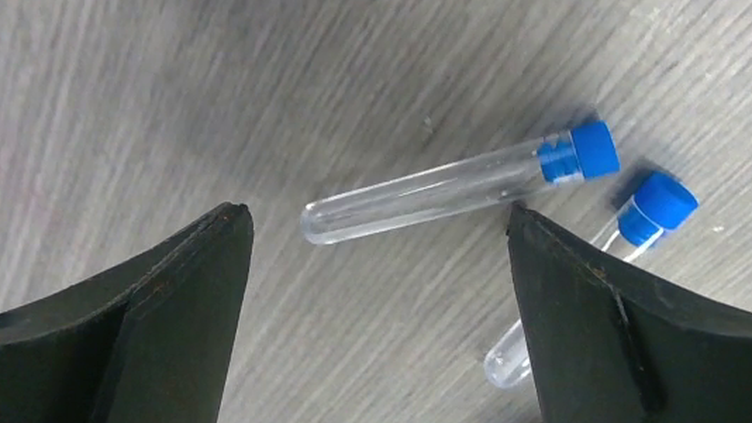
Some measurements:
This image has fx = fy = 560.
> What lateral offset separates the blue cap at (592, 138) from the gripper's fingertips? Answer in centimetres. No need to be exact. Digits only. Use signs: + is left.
-5
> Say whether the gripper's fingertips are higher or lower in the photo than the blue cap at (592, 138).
lower
